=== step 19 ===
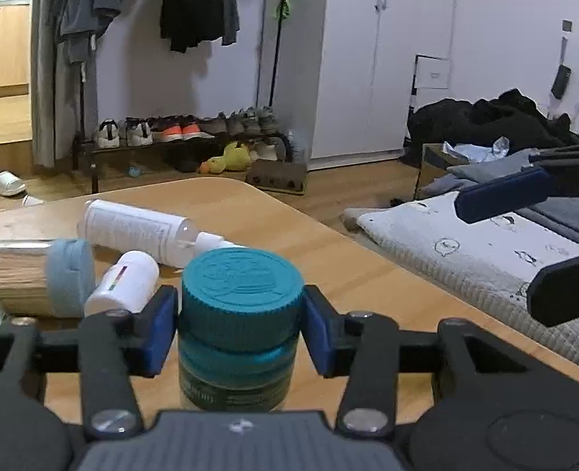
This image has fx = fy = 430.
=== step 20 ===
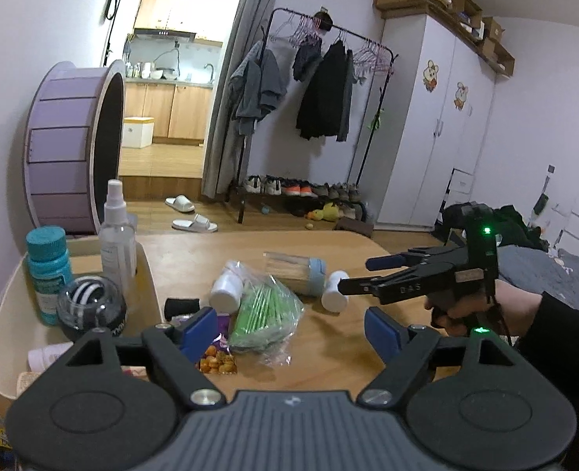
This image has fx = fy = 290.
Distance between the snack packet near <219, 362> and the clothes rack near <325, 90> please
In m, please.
1.81
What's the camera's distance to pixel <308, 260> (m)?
0.37
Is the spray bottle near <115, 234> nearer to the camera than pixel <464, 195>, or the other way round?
spray bottle near <115, 234>
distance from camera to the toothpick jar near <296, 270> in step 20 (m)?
0.36
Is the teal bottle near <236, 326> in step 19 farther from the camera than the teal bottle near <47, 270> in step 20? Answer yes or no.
no
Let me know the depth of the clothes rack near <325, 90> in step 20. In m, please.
1.70
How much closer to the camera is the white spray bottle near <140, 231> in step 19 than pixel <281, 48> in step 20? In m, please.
1.48
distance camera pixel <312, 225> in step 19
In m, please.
0.42
